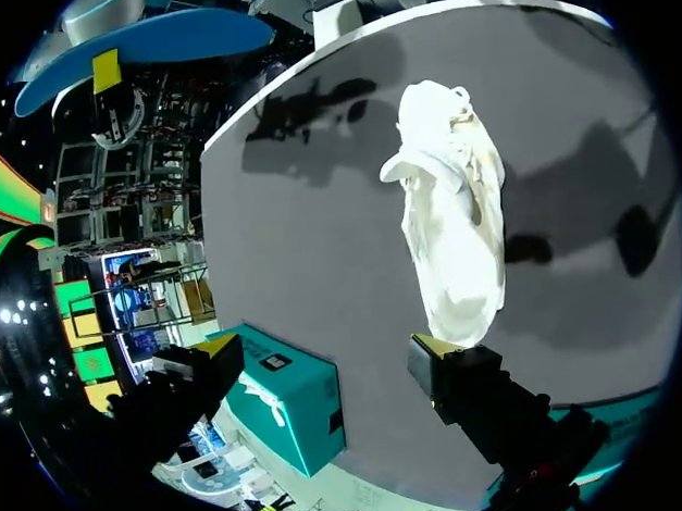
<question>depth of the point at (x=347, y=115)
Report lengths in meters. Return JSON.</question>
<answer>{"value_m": 0.32}</answer>
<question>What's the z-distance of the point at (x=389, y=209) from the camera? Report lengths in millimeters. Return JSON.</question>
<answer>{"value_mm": 308}</answer>
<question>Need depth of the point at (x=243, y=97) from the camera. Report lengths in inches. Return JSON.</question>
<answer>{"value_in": 70}</answer>
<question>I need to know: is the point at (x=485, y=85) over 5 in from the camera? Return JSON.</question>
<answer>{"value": true}</answer>
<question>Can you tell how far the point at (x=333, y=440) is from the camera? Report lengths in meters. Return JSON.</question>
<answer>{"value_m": 0.41}</answer>
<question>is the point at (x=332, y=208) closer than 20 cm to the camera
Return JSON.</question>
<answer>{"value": false}</answer>
